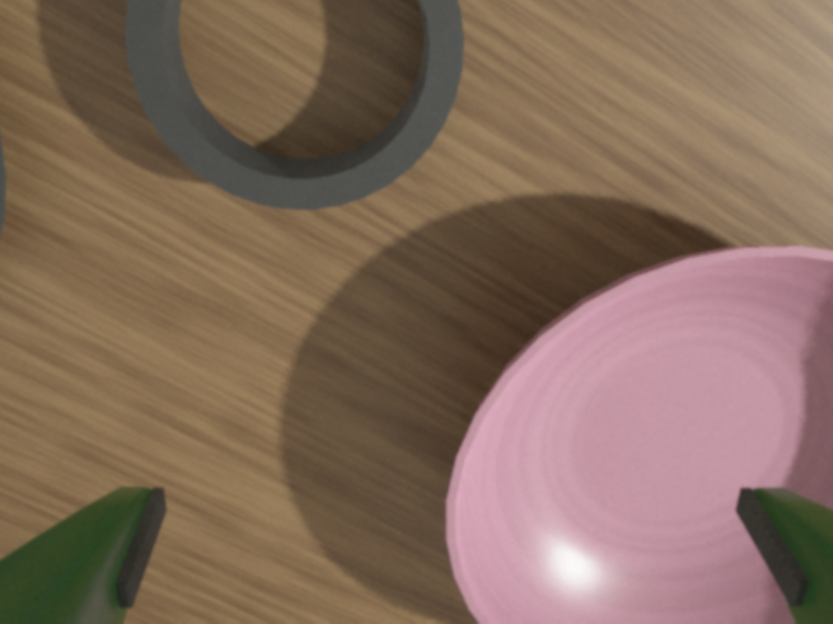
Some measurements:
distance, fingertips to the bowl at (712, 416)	23.0 centimeters.
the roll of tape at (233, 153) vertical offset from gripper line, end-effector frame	Up: 0.3 centimeters.
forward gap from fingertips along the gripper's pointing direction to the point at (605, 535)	16.6 centimeters.
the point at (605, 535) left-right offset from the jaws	Right: 7.8 centimeters.
